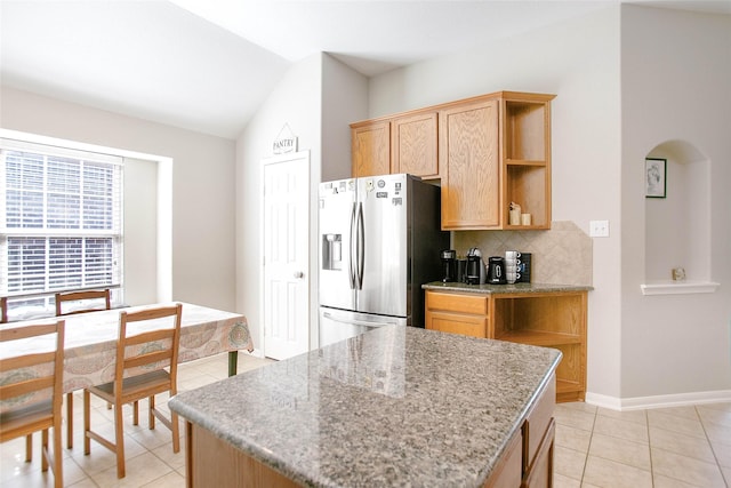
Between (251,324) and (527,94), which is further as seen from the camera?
(251,324)

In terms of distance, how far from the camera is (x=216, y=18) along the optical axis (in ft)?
10.1

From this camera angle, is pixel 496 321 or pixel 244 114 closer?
pixel 496 321

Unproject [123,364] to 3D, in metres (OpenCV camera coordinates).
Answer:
(-1.31, 0.65, 2.00)

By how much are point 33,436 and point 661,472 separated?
3811mm

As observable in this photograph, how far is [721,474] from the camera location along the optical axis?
1.99 metres

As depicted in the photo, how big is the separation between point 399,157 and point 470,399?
2833 millimetres

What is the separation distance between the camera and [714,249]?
288 cm

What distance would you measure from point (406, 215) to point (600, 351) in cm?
183

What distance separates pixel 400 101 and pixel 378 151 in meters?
0.70

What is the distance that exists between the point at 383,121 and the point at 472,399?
309 cm

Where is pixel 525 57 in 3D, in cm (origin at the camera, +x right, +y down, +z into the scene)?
(138, -160, 317)

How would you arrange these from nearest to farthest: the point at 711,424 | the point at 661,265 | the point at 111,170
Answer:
the point at 711,424 → the point at 661,265 → the point at 111,170

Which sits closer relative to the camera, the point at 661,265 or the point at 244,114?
the point at 661,265

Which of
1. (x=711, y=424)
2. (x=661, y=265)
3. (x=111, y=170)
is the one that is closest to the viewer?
(x=711, y=424)

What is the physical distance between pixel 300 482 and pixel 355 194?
264 cm

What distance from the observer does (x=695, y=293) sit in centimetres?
284

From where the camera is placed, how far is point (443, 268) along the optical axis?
3240 millimetres

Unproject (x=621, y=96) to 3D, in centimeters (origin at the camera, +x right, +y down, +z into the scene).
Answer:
(191, -110, 275)

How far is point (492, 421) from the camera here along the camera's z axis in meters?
0.79

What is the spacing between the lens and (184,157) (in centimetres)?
399

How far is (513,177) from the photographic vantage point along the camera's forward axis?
319cm

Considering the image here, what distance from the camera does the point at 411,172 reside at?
3389 mm
